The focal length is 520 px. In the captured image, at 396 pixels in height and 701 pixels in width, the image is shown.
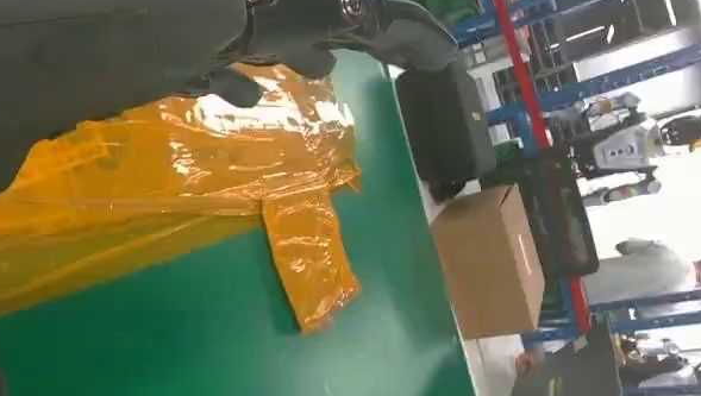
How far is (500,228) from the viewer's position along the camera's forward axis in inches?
34.50

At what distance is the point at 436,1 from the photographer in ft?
9.493

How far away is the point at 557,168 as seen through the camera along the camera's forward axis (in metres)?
1.946

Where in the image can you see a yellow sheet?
(175, 161)

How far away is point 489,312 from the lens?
2.940ft
